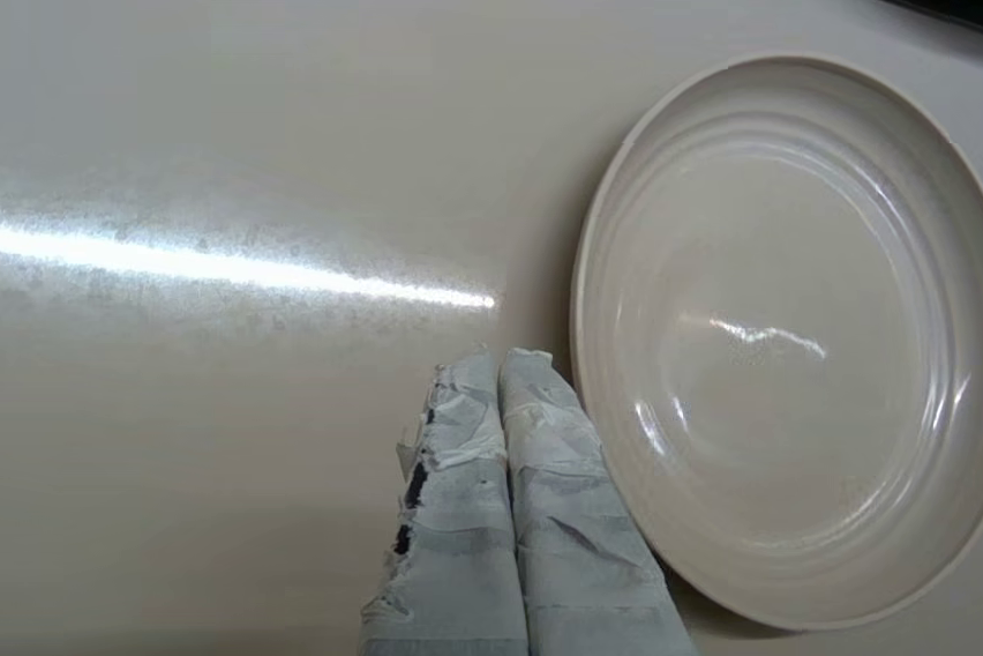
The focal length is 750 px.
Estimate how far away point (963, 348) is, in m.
0.297
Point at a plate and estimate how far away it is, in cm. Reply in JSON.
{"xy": [798, 314], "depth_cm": 27.7}
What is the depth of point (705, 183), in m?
0.264
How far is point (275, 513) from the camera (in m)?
0.215
